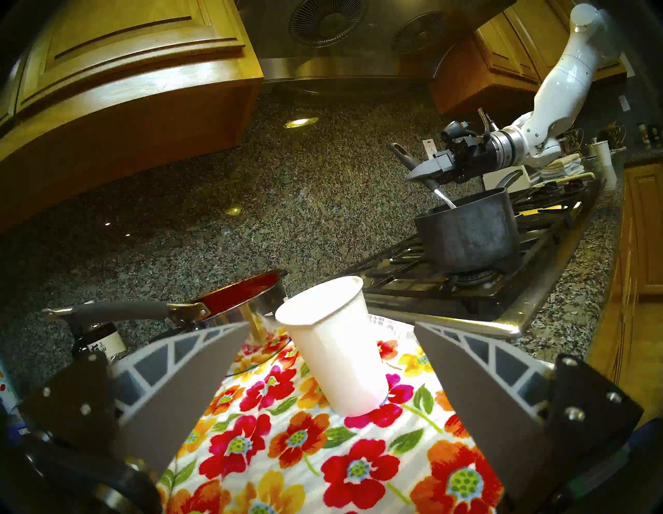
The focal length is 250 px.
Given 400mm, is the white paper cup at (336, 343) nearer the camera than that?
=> yes
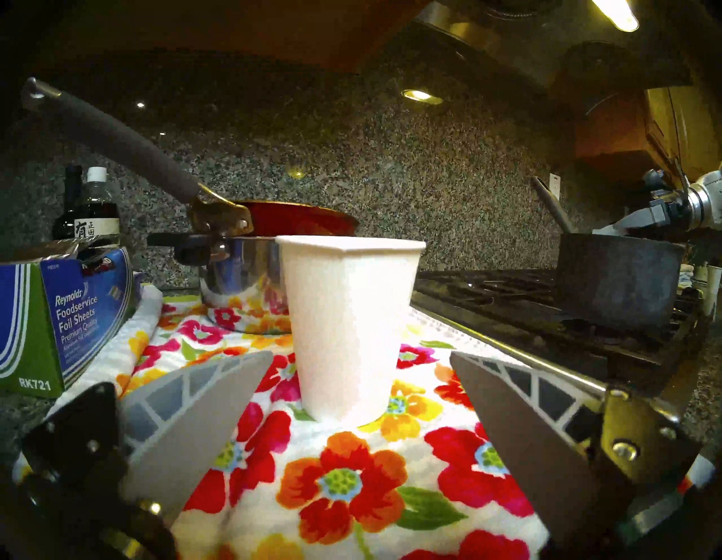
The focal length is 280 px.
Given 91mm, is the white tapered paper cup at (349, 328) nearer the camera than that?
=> no
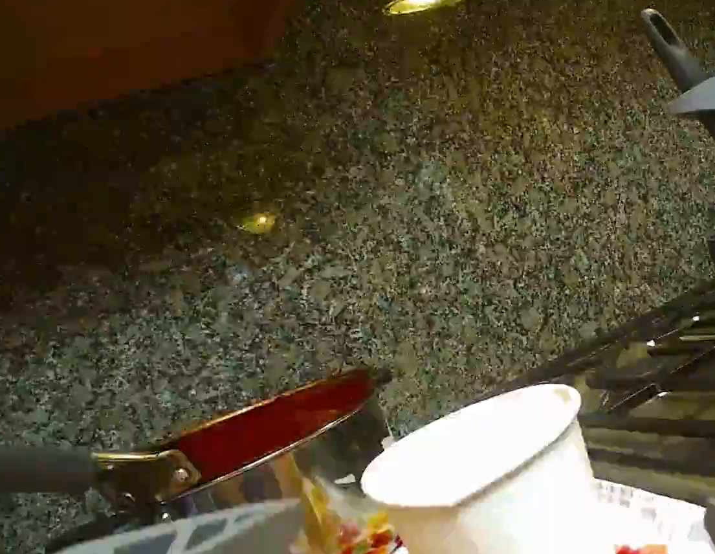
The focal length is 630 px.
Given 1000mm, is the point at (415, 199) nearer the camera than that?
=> yes
